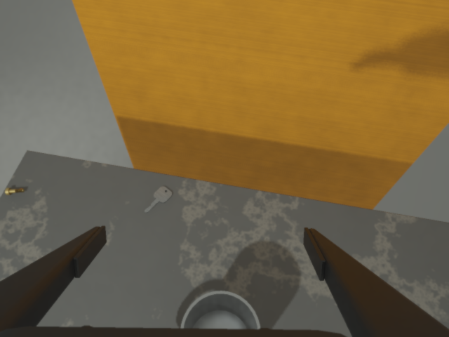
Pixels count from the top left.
Q1. Which direction and how far sideways to align the fingertips with the key?
A1. 9.5 cm left

Q2. Find the gripper displacement, left-right and up-down in the camera view, that aligns it with pixel (156,280).
A2. 8.7 cm left, 19.9 cm down

Q3. relative position of pixel (109,310) wrt fingertips in gripper coords
A3. 14.5 cm left, 22.6 cm down, 27.0 cm forward

Q4. How far apart are the jaw tips and pixel (288,206)?
A4. 41.6 cm

Q5. In gripper-forward terms, how far away is the key from the tips?
A5. 38.4 cm

